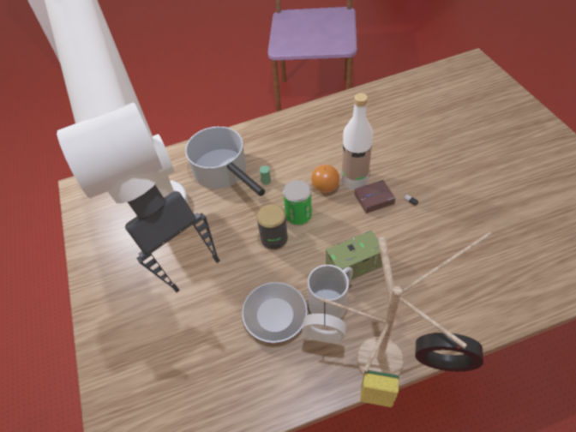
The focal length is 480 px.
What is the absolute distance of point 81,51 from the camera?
744mm

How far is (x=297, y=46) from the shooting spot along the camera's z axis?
240.6 centimetres

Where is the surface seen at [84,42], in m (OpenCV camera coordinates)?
(-0.329, -0.281, 0.754)

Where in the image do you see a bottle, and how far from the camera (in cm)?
(357, 147), 124.3 cm

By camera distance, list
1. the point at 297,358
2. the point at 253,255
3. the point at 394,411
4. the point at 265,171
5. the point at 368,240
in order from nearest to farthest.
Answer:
1. the point at 297,358
2. the point at 368,240
3. the point at 253,255
4. the point at 265,171
5. the point at 394,411

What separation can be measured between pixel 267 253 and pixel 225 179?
0.883 ft

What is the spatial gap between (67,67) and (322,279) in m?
0.71

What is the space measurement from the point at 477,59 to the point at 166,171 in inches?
45.57

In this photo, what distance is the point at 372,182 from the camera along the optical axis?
4.567ft

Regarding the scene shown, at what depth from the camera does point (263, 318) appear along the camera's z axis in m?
1.15

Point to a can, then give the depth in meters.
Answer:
[272,226], 1.186 meters

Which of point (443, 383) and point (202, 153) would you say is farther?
point (443, 383)

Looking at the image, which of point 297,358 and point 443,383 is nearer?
point 297,358

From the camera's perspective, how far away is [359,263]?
1.16 m

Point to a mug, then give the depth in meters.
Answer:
[328, 288], 1.189 meters

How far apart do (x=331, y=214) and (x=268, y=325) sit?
1.200 ft

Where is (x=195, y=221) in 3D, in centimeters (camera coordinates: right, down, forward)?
(-15.7, 1.0, 80.4)

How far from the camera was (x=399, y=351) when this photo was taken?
107.5 cm

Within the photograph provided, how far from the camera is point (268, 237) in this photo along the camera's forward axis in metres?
1.22

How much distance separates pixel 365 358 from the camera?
3.510 feet
